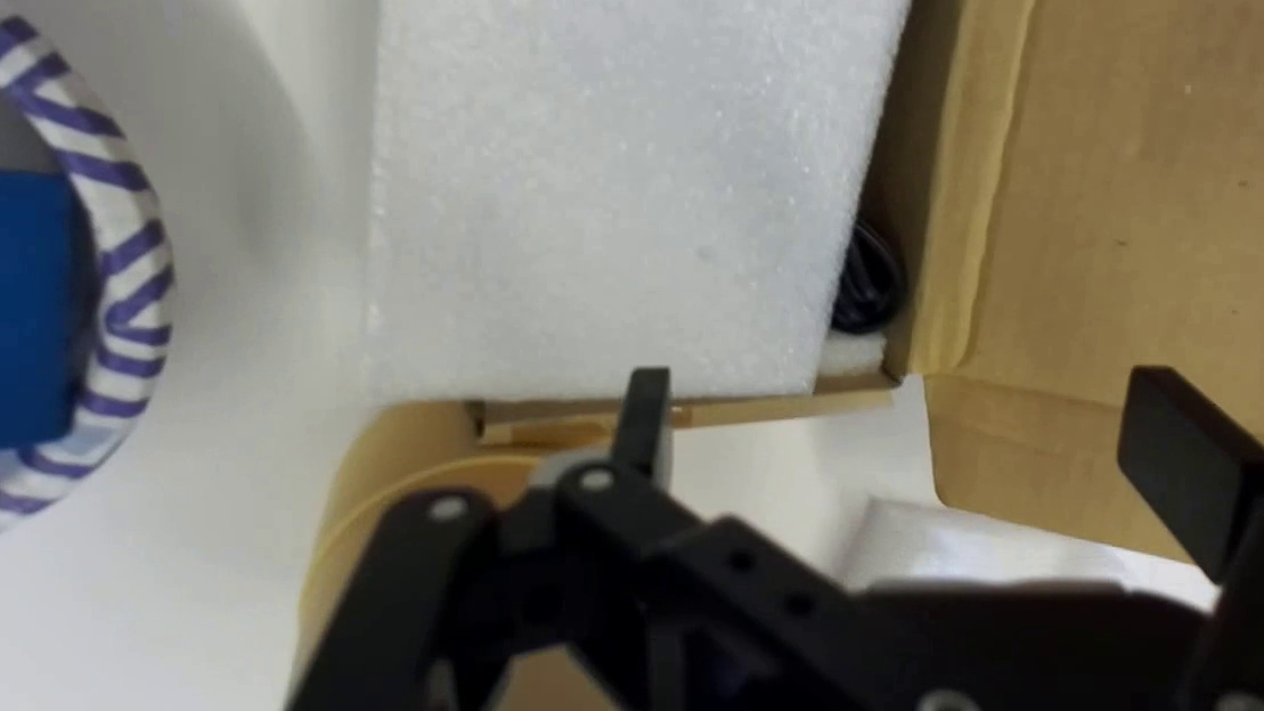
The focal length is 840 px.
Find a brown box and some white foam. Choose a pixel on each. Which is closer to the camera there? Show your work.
Brown box: at (1197, 176), depth: about 21.7 cm
White foam: at (639, 130), depth: about 19.0 cm
Compare the depths: 19.0 < 21.7
Answer: white foam
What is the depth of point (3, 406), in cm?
18.1
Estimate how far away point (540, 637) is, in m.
0.12
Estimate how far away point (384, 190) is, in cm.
18.0
